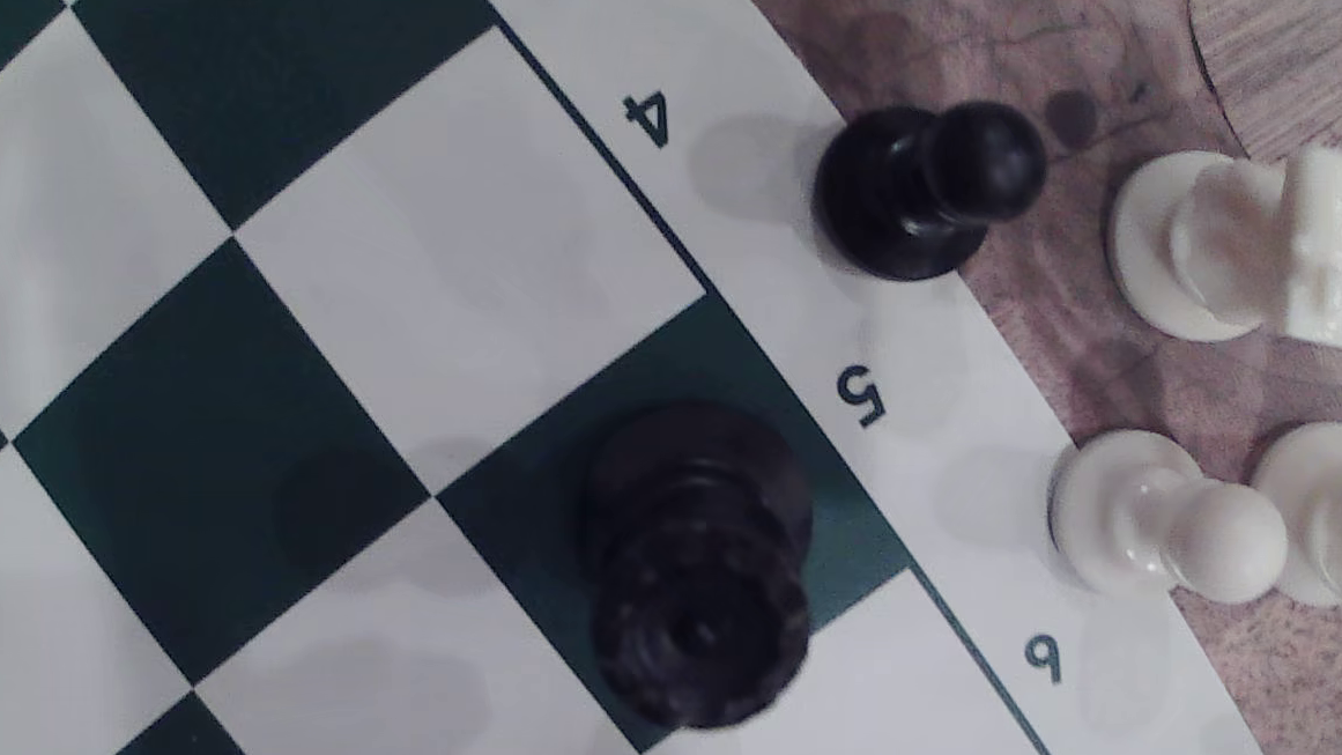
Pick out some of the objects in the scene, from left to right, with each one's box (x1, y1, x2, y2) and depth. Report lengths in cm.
black pawn chess piece: [814, 102, 1047, 281]; 13.3 cm
white pawn chess piece: [1050, 430, 1288, 604]; 14.3 cm

